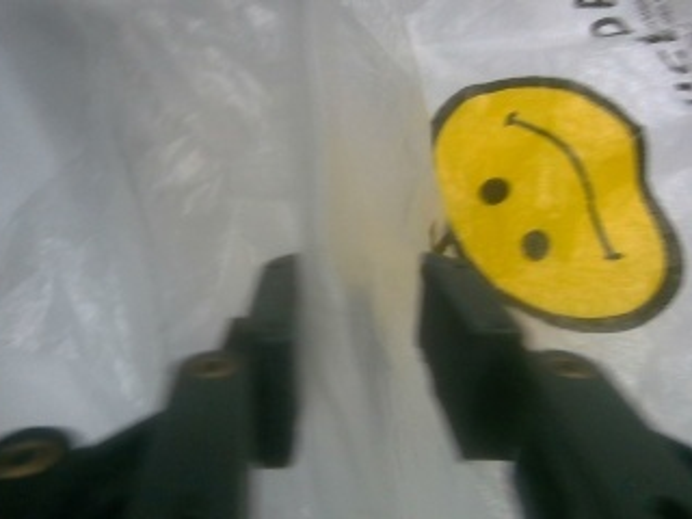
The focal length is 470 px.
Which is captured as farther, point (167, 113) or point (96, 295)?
point (167, 113)

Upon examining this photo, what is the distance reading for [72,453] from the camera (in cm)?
5.6

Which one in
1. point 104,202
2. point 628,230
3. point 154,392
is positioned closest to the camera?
point 154,392

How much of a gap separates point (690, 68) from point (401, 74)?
0.128 metres

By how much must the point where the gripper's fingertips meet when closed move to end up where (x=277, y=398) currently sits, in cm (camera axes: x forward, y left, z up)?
(-4.1, 1.3, -1.5)

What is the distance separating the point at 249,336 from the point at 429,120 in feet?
0.558

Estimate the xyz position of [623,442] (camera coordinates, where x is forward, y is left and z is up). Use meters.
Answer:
(0.056, -0.032, -0.021)

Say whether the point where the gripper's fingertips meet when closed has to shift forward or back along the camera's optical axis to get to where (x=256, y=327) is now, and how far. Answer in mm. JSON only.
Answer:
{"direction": "back", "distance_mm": 38}

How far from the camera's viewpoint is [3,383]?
0.131 m

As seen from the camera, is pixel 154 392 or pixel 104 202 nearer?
pixel 154 392

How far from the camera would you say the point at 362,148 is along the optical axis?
0.200 metres

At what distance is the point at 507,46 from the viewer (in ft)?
0.749

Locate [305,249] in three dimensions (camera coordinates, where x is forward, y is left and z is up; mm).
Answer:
(176, 15, 4)

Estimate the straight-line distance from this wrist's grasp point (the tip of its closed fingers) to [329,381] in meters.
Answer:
0.060

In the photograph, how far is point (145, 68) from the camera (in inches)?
7.76

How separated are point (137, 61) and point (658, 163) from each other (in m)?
0.225

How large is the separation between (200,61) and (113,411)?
5.88 inches

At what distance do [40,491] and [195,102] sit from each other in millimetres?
176

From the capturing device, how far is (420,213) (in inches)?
7.81

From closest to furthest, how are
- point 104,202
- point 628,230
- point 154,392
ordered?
point 154,392 < point 104,202 < point 628,230

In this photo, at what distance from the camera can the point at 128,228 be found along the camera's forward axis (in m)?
0.168

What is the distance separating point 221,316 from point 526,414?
0.392 ft

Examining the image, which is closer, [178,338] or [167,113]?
[178,338]

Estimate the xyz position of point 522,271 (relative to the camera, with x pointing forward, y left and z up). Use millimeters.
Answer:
(193, -71, -5)

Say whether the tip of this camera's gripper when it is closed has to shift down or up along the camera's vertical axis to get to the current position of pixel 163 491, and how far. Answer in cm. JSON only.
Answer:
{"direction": "down", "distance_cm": 1.7}

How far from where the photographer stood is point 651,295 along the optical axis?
0.186 meters

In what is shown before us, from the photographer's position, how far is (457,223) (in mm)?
202
